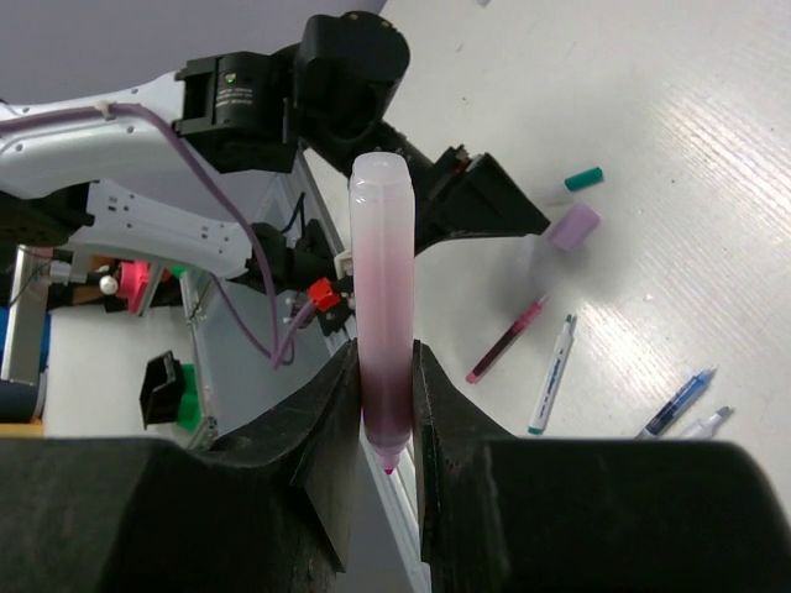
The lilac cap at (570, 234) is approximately 3 centimeters in width.
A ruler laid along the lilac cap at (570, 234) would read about 4 centimeters.
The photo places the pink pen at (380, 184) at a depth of 11 centimeters.
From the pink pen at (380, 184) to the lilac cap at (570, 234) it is 35 centimeters.
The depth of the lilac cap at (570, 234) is 42 centimeters.
